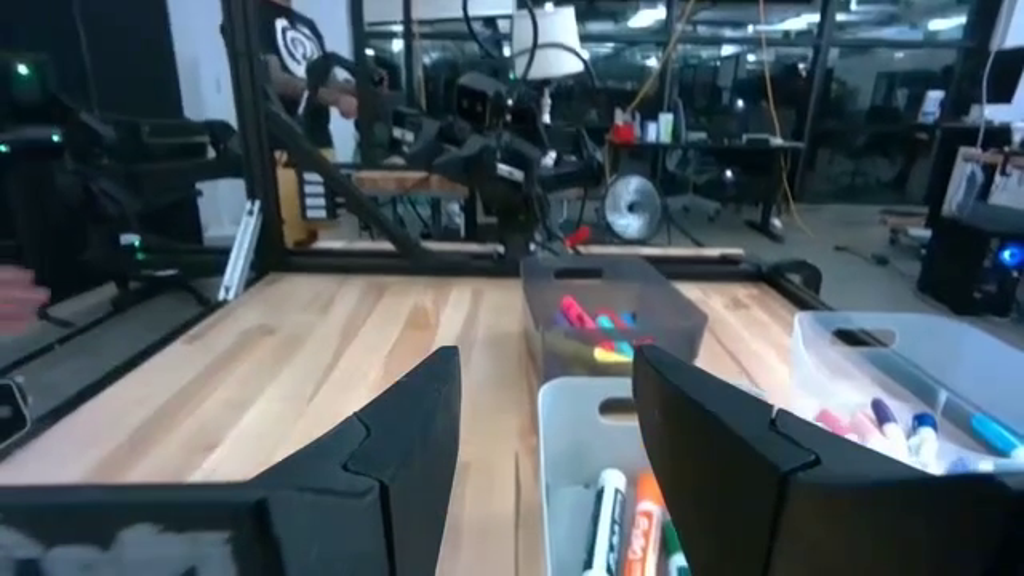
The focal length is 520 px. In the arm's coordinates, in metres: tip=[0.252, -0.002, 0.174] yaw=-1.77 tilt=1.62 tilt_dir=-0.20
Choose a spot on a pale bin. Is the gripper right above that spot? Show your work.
Pale bin: pixel (564, 420)
Where the gripper would land: below the picture
Gap right in the picture ≈ 0.023 m
Gap up in the picture ≈ 0.188 m
Picture right, in the arm's axes = (cos(yaw), sin(yaw)) = (cos(-1.77), sin(-1.77)) = (-0.198, -0.980)
Picture up, in the arm's axes = (-sin(yaw), cos(yaw)) = (0.980, -0.198)
Move = gap right · picture right + gap up · picture up = 0.023 · (-0.198, -0.980) + 0.188 · (0.980, -0.198) = (0.180, -0.060) m
New position = tip + move = (0.252, -0.002) + (0.180, -0.060) = (0.432, -0.062) m
Length of the move = √(0.180² + (-0.060)²) = 0.190 m
Lined up (within 0.02 m)? 0.190 ≥ 0.02, so no
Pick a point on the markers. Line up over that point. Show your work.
Markers: pixel (605, 509)
Where the gripper would land: below the picture
Gap right in the picture ≈ 0.044 m
Gap up in the picture ≈ 0.149 m
Picture right, in the arm's axes = (cos(yaw), sin(yaw)) = (cos(-1.77), sin(-1.77)) = (-0.198, -0.980)
Picture up, in the arm's axes = (-sin(yaw), cos(yaw)) = (0.980, -0.198)
Move = gap right · picture right + gap up · picture up = 0.044 · (-0.198, -0.980) + 0.149 · (0.980, -0.198) = (0.137, -0.073) m
New position = tip + move = (0.252, -0.002) + (0.137, -0.073) = (0.389, -0.075) m
Length of the move = √(0.137² + (-0.073)²) = 0.155 m
Lined up before moving (within 0.02 m)? 0.155 ≥ 0.02, so no
